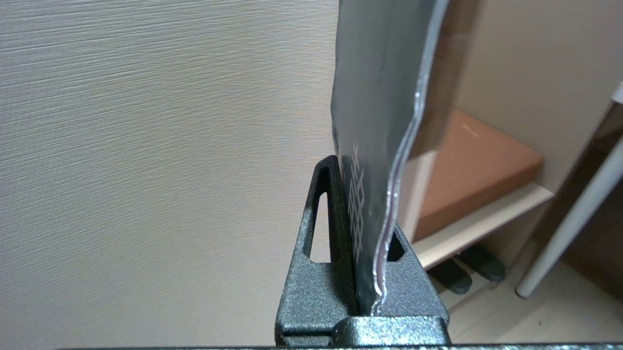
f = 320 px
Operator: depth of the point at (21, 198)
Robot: 127 millimeters.
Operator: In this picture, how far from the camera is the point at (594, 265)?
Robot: 1104 millimeters.
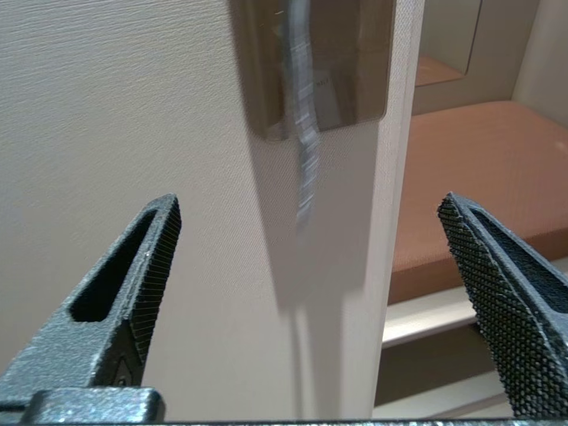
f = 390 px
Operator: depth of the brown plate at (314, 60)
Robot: 190 millimeters.
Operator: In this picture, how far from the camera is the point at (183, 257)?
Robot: 262 millimeters.
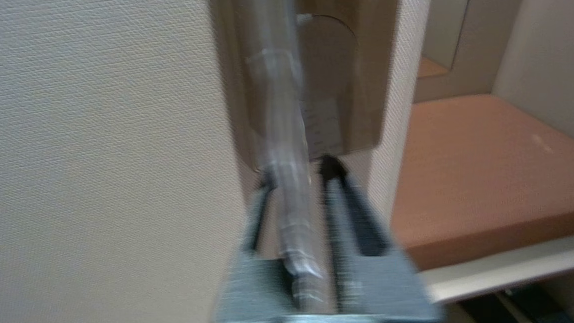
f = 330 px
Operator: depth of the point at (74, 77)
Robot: 141 millimeters.
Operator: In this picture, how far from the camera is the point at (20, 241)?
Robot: 177 millimeters.
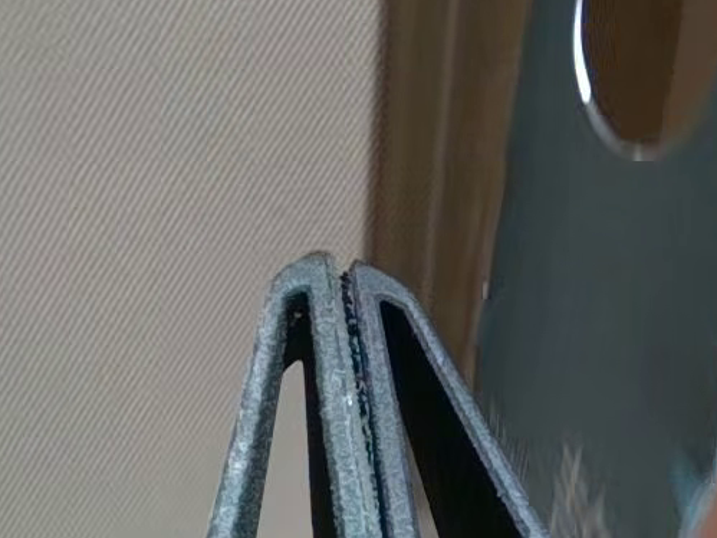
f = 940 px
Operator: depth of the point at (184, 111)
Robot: 197 millimeters.
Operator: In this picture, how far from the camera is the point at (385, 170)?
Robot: 211 millimeters.
